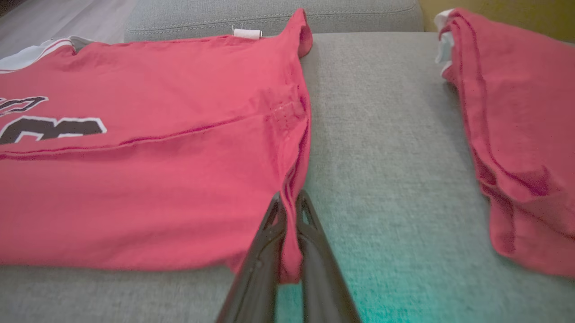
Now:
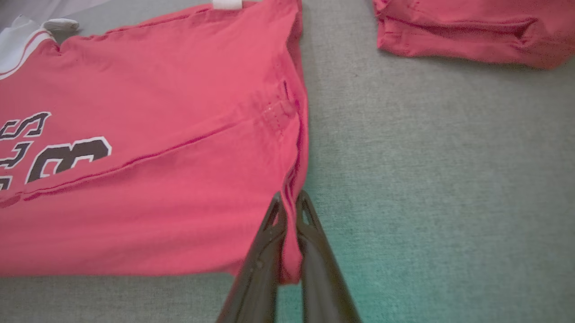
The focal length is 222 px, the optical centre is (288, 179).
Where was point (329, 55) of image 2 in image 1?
[415, 249]
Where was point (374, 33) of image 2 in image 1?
[481, 211]
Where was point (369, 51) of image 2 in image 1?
[479, 250]
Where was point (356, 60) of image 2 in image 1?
[462, 268]
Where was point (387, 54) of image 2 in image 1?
[510, 263]
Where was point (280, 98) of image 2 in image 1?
moved
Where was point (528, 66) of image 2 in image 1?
out of view
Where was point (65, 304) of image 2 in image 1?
out of view
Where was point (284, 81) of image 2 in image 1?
moved
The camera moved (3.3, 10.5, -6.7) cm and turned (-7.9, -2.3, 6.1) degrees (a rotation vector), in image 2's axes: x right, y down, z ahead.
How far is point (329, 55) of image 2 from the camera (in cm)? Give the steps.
Match in image 1: (415, 249)
Lens distortion: small
Without the rotation = (415, 249) rotated by (7.9, 2.3, -6.1) degrees = (428, 204)
Shift in y = 204 − 55 = 149 px
Pixels from centre = 204 − 179 = 25 px
Depth = (focal length × move down − pixels from centre × move ahead) / shift = (222 × 10.5 − 25 × (-6.7)) / 149 = (2331 − (-167.5)) / 149 = 2498.5 / 149 = 16.8 cm
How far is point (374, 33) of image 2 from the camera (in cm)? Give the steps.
Match in image 1: (481, 211)
Lens distortion: small
Without the rotation = (481, 211) rotated by (7.9, 2.3, -6.1) degrees = (497, 159)
Shift in y = 159 − 33 = 126 px
Pixels from centre = 159 − 179 = -20 px
Depth = (focal length × move down − pixels from centre × move ahead) / shift = (222 × 10.5 − (-20) × (-6.7)) / 126 = (2331 − 134) / 126 = 2197 / 126 = 17.4 cm
